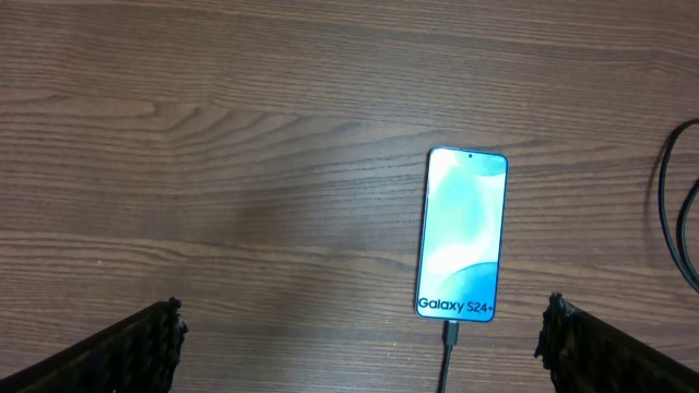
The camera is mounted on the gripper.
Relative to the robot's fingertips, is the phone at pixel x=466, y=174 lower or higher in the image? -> Higher.
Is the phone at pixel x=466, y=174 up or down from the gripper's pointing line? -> Down.
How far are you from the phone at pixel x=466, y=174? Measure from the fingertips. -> Approximately 26.4 cm.
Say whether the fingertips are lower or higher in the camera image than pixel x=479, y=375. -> Higher.
